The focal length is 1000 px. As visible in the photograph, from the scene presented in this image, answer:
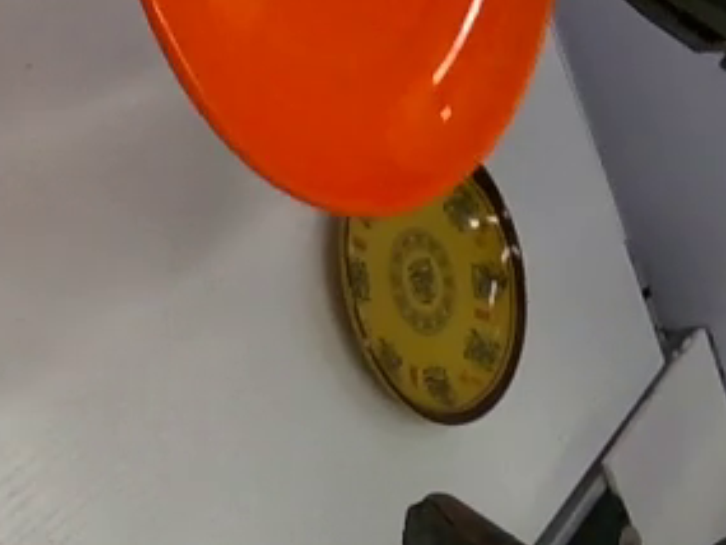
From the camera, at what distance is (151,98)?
1.319ft

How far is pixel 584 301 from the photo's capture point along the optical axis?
65.3cm

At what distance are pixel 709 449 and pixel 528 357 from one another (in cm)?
23.9

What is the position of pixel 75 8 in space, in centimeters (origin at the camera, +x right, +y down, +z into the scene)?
(-10.9, -10.0, 37.9)

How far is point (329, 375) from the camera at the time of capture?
45.7 centimetres

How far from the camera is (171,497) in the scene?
0.374m

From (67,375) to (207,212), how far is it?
0.100m

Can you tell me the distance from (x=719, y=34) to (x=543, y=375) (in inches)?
12.58

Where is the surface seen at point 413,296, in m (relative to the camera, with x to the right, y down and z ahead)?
(0.024, 0.013, 0.512)

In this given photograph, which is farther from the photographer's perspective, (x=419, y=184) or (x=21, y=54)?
(x=21, y=54)

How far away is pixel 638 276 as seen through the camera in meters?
0.772

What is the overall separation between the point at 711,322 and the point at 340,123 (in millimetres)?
591

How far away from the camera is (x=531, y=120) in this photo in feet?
2.082

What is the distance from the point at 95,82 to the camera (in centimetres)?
38.1

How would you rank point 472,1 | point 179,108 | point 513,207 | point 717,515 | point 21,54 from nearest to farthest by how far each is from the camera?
1. point 472,1
2. point 21,54
3. point 179,108
4. point 513,207
5. point 717,515

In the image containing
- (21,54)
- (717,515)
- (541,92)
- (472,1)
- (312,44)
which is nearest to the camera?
(312,44)

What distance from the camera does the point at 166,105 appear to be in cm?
40.7

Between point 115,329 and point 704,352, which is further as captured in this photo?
point 704,352

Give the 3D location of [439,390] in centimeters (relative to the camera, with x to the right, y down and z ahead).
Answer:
(3.7, 6.0, 51.1)

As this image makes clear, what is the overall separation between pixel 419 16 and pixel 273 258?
0.616 ft

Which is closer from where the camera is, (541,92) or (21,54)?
(21,54)

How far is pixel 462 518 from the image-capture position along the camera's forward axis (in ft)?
0.411

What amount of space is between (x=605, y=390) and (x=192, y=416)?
34.7 cm
